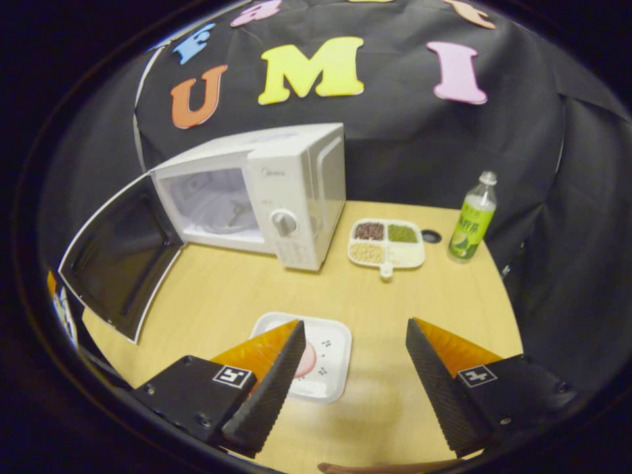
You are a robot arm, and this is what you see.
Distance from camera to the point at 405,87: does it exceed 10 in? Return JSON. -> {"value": true}
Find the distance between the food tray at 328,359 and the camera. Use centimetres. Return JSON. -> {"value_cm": 25.3}
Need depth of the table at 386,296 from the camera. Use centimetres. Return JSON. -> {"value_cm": 33.5}
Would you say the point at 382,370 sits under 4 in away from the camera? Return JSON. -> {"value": false}
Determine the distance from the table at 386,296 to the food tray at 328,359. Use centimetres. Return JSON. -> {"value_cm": 15.8}
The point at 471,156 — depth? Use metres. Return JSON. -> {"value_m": 0.490}
